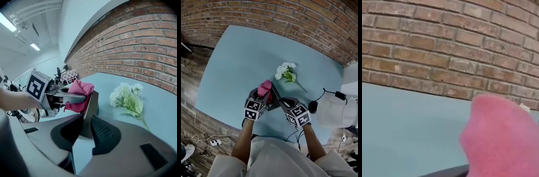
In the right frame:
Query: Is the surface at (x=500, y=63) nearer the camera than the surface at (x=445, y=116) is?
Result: no
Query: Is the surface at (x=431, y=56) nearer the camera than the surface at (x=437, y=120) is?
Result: no
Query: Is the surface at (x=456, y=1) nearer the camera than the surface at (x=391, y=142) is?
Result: no
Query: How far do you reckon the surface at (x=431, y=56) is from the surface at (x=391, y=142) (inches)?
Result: 14.7 inches
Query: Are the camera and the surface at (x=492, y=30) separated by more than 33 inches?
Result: no
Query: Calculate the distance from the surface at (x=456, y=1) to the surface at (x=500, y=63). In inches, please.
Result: 12.5 inches
